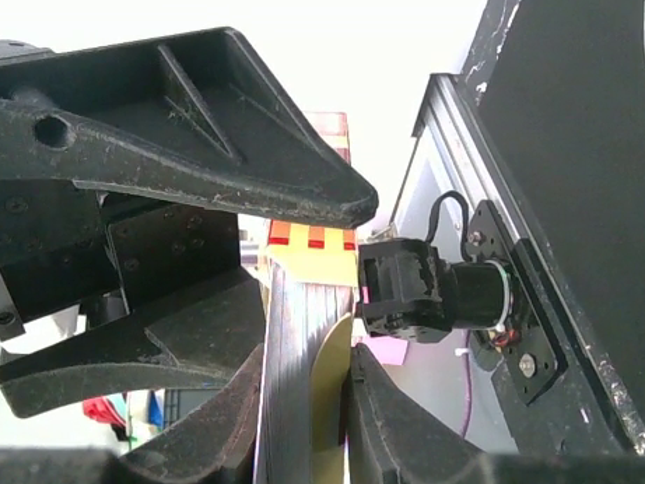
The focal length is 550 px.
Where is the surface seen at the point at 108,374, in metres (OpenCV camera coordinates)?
(-0.076, 0.047, 0.190)

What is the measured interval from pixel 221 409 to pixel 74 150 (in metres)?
0.08

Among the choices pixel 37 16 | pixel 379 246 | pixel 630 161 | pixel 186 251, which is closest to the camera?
pixel 186 251

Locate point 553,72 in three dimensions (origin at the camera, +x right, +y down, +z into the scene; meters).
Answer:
(0.187, -0.137, 0.454)

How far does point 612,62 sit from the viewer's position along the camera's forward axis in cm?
38.6

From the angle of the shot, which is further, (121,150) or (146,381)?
(146,381)

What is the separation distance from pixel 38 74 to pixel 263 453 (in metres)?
0.11

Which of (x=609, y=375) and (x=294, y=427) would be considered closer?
(x=294, y=427)

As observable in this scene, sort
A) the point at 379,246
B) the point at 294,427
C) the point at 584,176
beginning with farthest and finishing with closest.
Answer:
the point at 379,246 > the point at 584,176 > the point at 294,427

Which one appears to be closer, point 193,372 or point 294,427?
point 294,427

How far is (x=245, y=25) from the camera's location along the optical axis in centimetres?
61.6

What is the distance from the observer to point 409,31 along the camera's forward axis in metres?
0.65

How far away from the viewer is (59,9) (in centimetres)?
58.0

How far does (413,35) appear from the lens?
0.65 m

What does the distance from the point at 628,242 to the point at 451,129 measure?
1.060ft

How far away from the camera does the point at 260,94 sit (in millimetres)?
164

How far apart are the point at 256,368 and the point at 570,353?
37.3 cm

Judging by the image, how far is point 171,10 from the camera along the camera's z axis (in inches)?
23.39

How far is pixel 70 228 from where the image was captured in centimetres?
17.7

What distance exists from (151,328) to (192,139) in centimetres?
6.8

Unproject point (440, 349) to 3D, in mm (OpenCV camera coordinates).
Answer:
(145, 132, 670)

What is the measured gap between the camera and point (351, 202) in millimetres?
138

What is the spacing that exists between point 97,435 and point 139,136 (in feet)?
9.14
